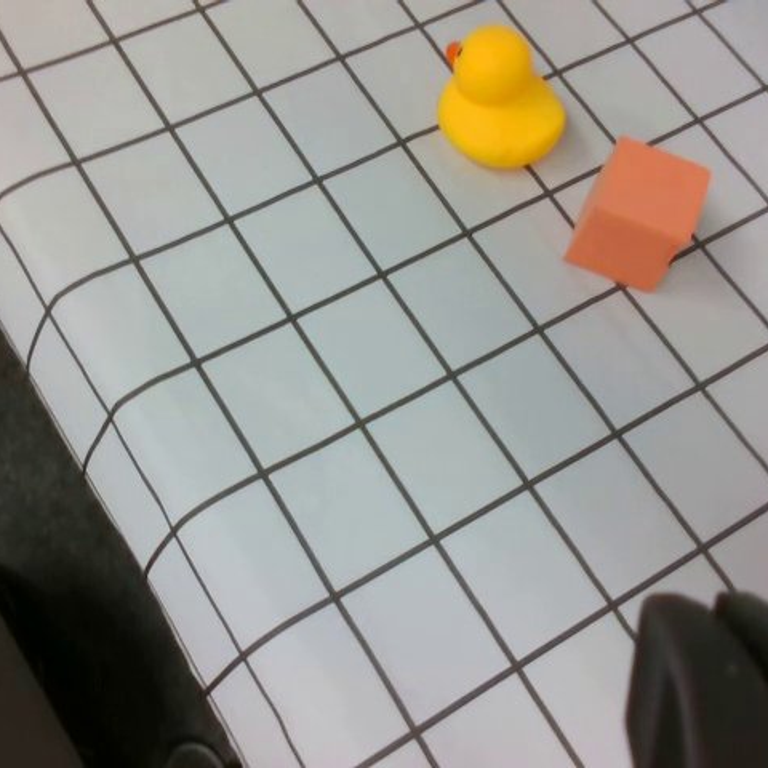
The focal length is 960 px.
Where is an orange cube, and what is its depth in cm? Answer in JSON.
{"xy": [637, 210], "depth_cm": 35.1}
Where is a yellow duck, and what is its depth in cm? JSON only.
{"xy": [501, 106], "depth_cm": 37.9}
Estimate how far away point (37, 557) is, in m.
0.93
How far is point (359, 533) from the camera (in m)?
0.34
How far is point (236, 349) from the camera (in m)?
0.36
